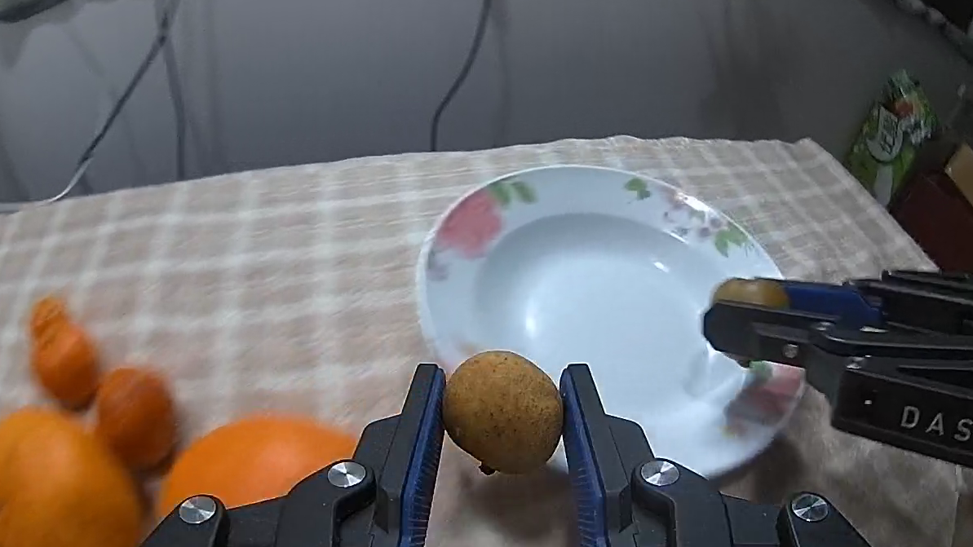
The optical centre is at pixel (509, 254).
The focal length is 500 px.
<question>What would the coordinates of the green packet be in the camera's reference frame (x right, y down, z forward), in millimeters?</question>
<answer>(638, -207, 601)</answer>
